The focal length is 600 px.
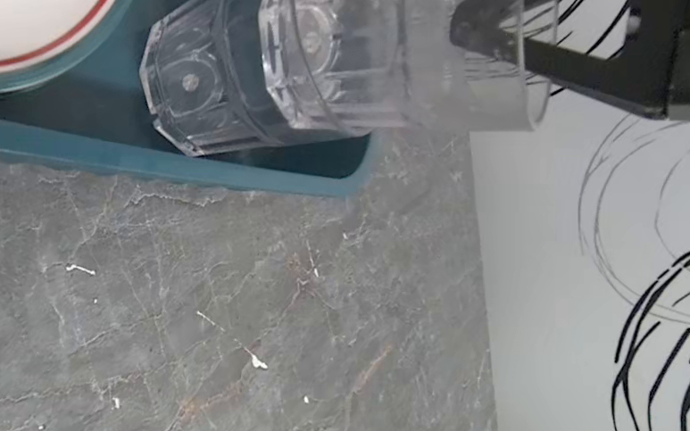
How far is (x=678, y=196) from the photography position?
0.696 metres

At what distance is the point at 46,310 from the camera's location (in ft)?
0.711

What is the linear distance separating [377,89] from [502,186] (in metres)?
0.541

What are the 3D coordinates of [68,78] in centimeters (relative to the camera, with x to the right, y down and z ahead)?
(-11.5, -5.5, 23.7)

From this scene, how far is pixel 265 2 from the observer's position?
24.3cm

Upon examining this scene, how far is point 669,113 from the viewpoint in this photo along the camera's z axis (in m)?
0.245

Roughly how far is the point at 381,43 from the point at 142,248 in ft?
0.430

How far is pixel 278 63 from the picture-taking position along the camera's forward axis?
24.3cm

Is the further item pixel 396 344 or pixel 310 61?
pixel 396 344

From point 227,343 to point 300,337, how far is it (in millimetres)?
72

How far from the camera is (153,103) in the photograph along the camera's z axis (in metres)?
0.279

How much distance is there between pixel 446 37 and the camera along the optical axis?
0.718 feet

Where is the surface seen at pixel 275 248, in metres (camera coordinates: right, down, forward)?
(-0.043, 0.019, 0.368)

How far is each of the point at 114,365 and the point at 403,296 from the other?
0.313 meters

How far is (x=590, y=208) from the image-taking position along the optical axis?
0.724 m

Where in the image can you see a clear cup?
(211, 77)

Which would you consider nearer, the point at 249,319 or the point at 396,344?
the point at 249,319

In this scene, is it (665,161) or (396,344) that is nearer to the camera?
(396,344)
